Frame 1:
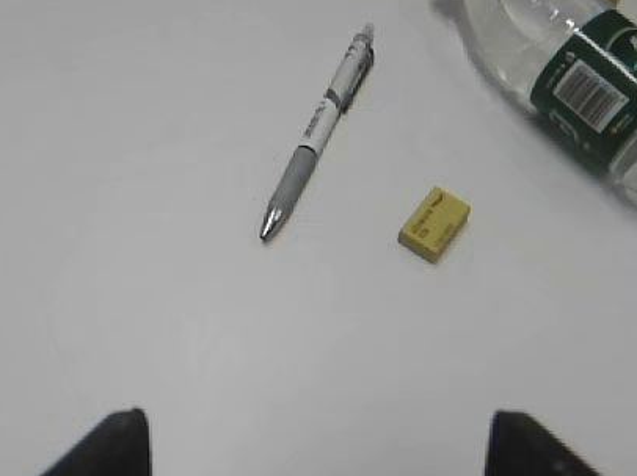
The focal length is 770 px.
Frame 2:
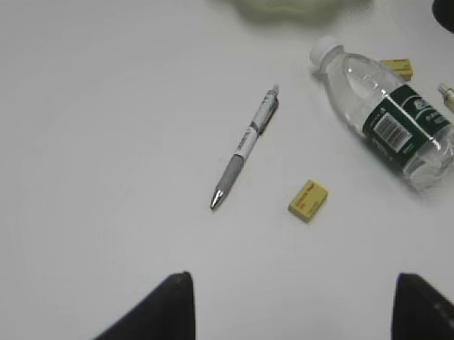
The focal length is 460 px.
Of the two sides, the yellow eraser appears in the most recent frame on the right.
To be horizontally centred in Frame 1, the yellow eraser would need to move left.
